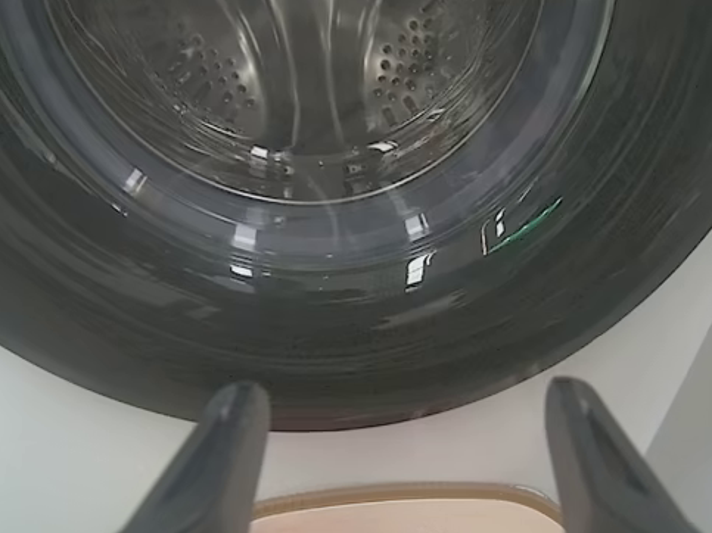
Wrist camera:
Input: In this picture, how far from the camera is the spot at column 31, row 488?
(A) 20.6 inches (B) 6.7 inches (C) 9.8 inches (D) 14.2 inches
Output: A
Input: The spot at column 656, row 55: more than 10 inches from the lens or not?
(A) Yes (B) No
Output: A
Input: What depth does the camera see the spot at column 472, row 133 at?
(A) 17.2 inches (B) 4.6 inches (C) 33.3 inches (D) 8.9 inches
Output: A
